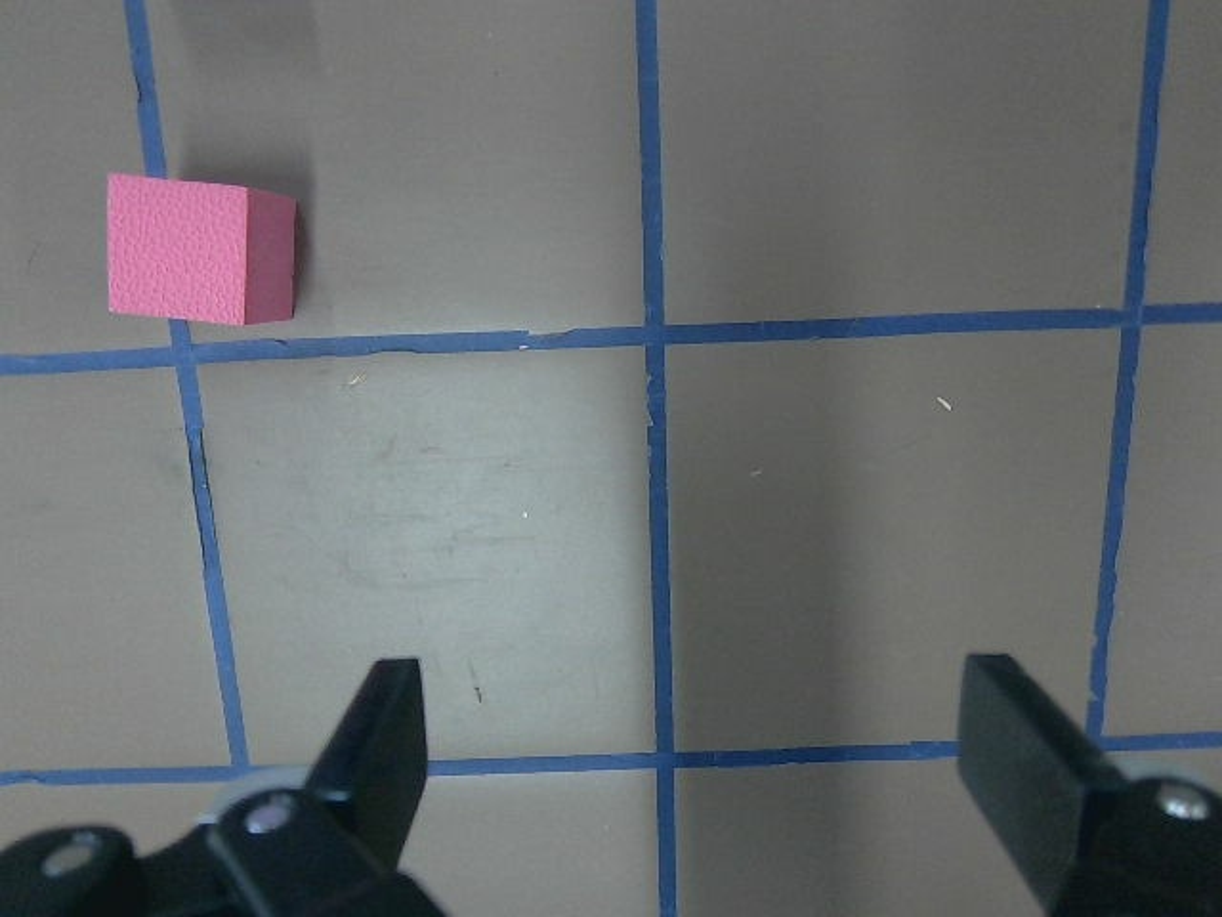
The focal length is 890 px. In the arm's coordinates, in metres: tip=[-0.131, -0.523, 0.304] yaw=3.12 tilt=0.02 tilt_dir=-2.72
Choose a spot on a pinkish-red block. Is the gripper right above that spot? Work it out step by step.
Pinkish-red block: pixel (199, 245)
Where the gripper would land: (653, 413)
Error right in the picture ≈ -0.195 m
Error up in the picture ≈ 0.086 m
Picture right, in the arm's axes = (cos(yaw), sin(yaw)) = (cos(3.12), sin(3.12)) = (-1.000, 0.022)
Picture up, in the arm's axes = (-sin(yaw), cos(yaw)) = (-0.022, -1.000)
Move = error right × picture right + error up × picture up = -0.195 × (-1.000, 0.022) + 0.086 × (-0.022, -1.000) = (0.193, -0.090) m
New position = tip + move = (-0.131, -0.523) + (0.193, -0.090) = (0.062, -0.613) m
Distance to move = √(0.193² + (-0.090)²) = 0.213 m
Lined up (within 0.02 m)? 0.213 ≥ 0.02, so no
